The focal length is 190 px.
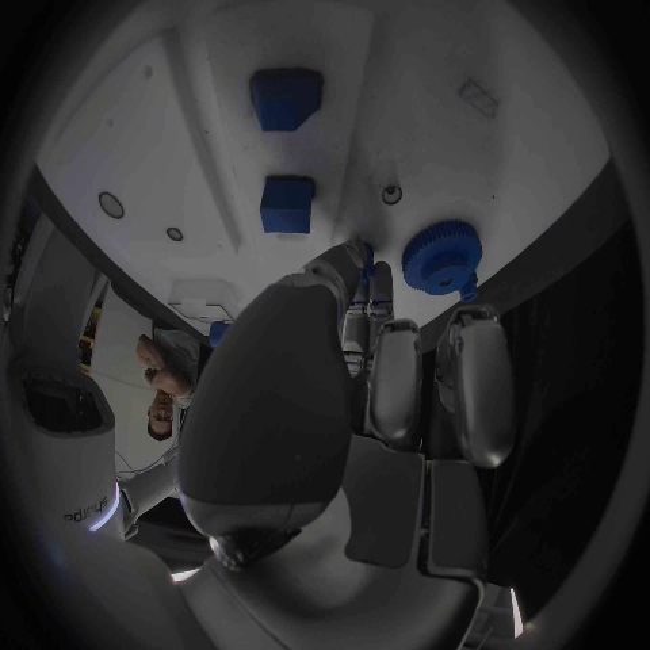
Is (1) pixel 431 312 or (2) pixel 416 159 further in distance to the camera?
(1) pixel 431 312

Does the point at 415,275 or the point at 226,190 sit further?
the point at 415,275

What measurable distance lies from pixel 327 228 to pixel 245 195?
0.150 ft

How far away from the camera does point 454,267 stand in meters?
0.099

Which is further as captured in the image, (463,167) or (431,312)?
(431,312)

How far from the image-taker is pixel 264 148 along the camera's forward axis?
5.8 cm

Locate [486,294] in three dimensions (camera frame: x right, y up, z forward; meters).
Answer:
(0.177, 0.029, 0.158)

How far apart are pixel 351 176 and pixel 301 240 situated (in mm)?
43

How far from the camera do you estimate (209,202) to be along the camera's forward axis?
0.076 meters

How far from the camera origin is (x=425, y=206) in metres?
0.087

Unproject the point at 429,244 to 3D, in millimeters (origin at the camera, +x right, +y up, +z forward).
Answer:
(63, 41, 99)

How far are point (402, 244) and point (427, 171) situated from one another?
0.160 feet

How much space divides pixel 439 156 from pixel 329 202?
5.7cm

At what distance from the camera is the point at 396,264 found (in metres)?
0.135

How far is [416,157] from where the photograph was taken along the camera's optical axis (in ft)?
0.215

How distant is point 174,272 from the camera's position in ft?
0.459

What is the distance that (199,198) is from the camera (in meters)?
0.073
